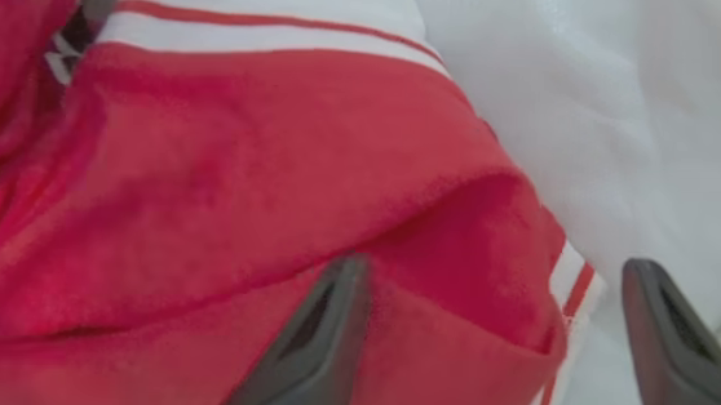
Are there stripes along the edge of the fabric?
Yes, the fabric has stripes along its edge.
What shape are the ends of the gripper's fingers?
The finger ends are narrow and tapered, with blunt, rounded tips.
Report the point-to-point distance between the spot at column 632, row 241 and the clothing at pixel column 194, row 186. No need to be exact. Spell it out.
one hundred four millimetres
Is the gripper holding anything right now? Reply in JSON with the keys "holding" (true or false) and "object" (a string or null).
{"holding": false, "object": null}
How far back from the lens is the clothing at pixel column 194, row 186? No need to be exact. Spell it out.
one hundred twenty-one millimetres
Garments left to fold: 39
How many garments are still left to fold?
There are 39 garments left to fold.
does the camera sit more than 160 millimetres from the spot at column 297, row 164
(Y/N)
N
